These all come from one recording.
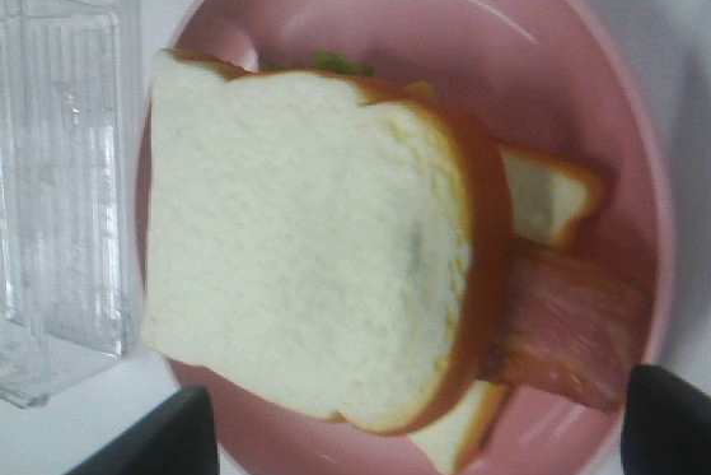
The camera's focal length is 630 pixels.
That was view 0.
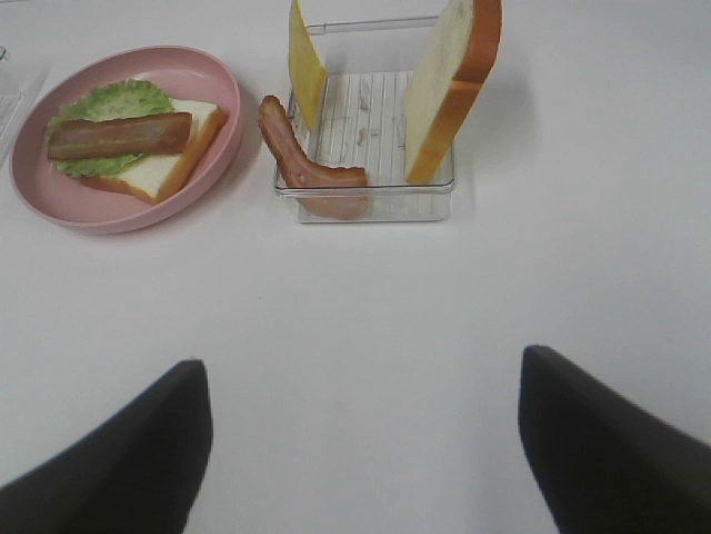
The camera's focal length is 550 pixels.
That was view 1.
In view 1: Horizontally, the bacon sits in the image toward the left.
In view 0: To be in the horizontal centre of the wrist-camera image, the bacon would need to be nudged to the left.
